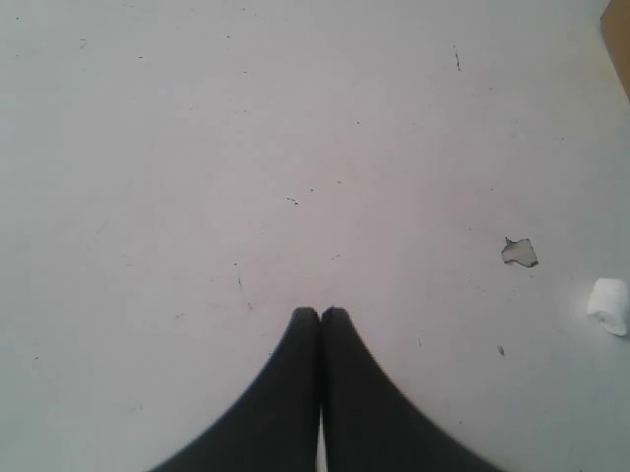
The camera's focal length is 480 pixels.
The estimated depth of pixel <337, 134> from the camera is 356 millimeters.
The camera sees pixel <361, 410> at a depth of 74 millimeters.
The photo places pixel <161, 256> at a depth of 277 millimeters.
